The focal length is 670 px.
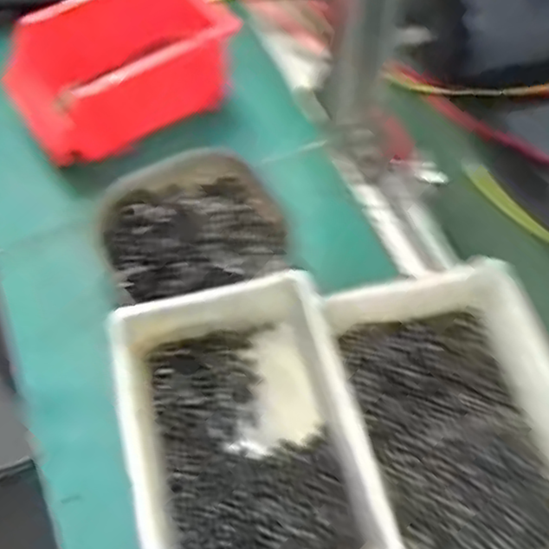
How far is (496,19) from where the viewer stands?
60.5cm

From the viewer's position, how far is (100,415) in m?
0.466

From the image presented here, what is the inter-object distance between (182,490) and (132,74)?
0.327m

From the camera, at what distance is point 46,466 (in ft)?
1.482

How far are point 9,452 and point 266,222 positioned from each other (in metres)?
0.719

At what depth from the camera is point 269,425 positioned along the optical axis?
462 mm

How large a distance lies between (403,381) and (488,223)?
0.163m

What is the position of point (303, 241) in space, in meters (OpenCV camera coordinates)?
(0.027, -0.030, 0.619)

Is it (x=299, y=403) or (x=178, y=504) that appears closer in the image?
(x=178, y=504)

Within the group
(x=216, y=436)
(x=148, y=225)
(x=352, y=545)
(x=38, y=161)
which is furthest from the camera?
(x=38, y=161)

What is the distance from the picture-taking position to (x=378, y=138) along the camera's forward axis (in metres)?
0.584

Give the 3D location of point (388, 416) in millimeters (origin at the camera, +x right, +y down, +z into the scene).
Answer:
(77, 96, 445)

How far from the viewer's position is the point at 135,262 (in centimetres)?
51.8

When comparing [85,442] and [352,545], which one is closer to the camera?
[352,545]

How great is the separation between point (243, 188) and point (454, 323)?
0.206 metres

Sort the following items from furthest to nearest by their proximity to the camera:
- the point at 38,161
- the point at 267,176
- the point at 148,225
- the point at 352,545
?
the point at 38,161 > the point at 267,176 > the point at 148,225 > the point at 352,545

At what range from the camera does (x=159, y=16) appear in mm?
611

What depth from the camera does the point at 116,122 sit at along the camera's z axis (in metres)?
0.580

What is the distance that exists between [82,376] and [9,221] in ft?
1.006

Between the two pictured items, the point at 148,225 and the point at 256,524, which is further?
the point at 148,225

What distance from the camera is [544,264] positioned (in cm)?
53.4

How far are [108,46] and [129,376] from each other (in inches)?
12.46

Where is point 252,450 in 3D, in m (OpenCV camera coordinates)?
(-0.015, 0.120, 0.446)
